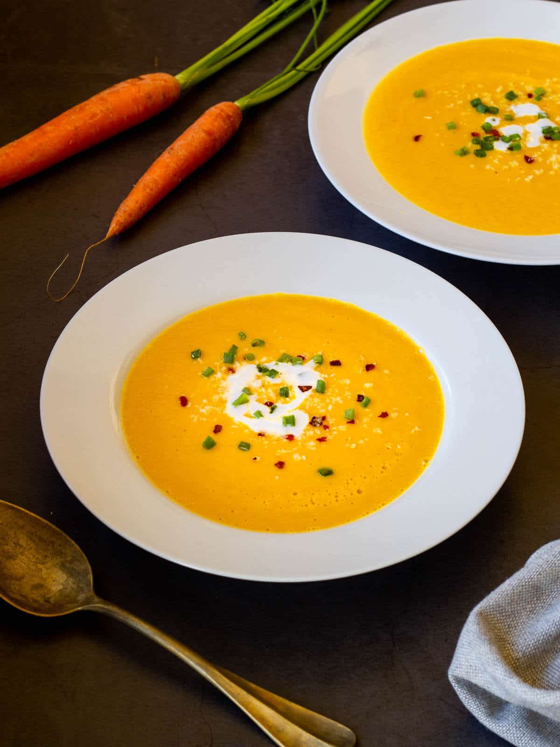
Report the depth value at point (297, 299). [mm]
582 mm
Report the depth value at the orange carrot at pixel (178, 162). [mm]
658 mm
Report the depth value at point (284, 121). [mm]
705 mm
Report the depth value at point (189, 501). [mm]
506 mm
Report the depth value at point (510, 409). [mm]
514 mm
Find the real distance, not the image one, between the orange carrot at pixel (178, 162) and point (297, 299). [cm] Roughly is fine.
12 cm
